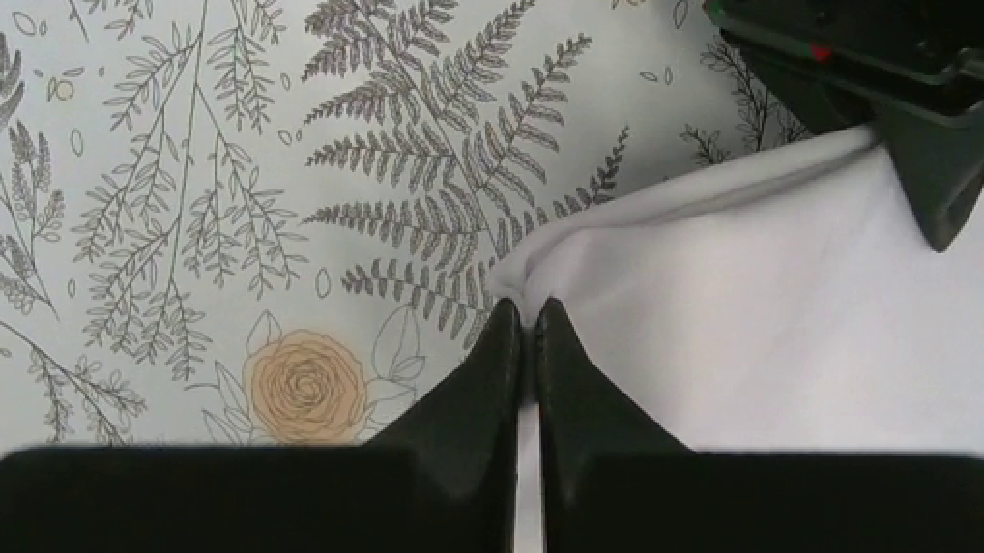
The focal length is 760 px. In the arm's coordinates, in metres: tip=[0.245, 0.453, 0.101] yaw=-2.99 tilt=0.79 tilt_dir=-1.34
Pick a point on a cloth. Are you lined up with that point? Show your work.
Cloth: pixel (762, 296)
Going straight down, the gripper lands at: (555, 261)
Gap right in the picture ≈ 0.055 m
Gap up in the picture ≈ -0.004 m
Picture right, in the arm's axes = (cos(yaw), sin(yaw)) = (cos(-2.99), sin(-2.99)) = (-0.989, -0.151)
Picture up, in the arm's axes = (-sin(yaw), cos(yaw)) = (0.151, -0.989)
Move = gap right × picture right + gap up × picture up = 0.055 × (-0.989, -0.151) + (-0.004) × (0.151, -0.989) = (-0.055, -0.004) m
Goal = tip + move = (0.245, 0.453) + (-0.055, -0.004) = (0.190, 0.449) m
Distance to move = √((-0.055)² + (-0.004)²) = 0.055 m
Lined up (within 0.02 m)? 0.055 ≥ 0.02, so no
